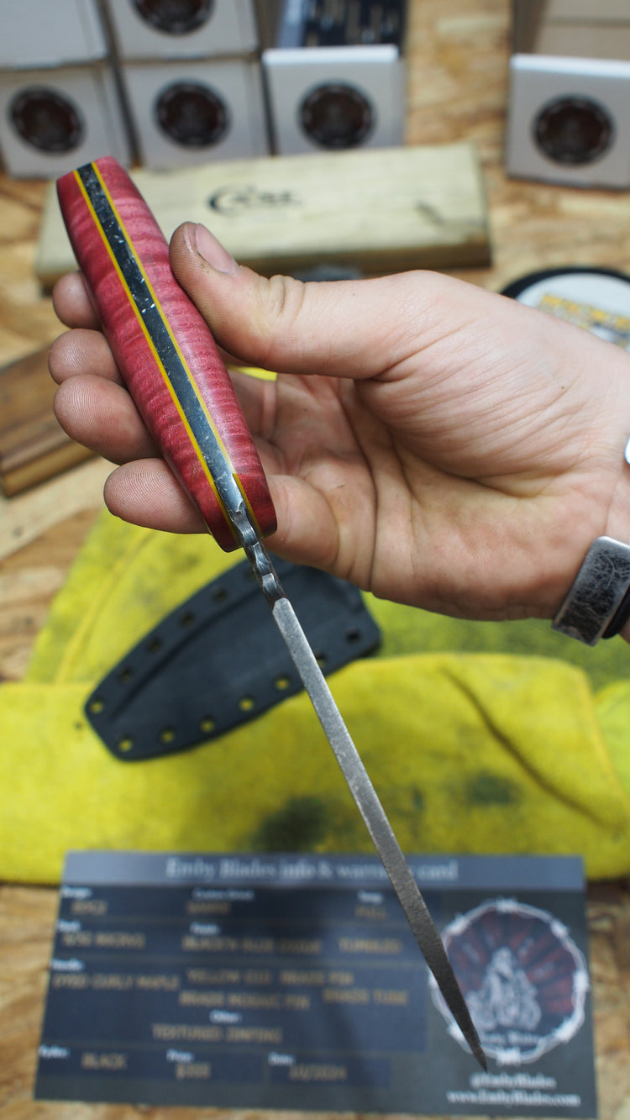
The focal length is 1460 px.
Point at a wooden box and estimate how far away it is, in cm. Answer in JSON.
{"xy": [317, 211], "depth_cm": 80.2}
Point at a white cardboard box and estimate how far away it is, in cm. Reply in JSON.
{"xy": [196, 111], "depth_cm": 83.2}
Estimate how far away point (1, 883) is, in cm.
65.1
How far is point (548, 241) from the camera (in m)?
0.825
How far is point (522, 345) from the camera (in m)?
0.578
